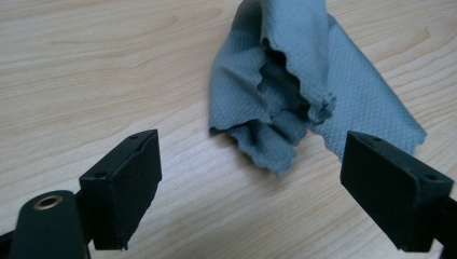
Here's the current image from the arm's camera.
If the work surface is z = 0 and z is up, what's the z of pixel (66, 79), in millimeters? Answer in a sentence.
It's 0 millimetres up.
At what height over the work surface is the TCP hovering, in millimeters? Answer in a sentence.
I'd estimate 29 millimetres.
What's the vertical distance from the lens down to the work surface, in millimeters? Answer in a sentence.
The camera is at 129 millimetres.
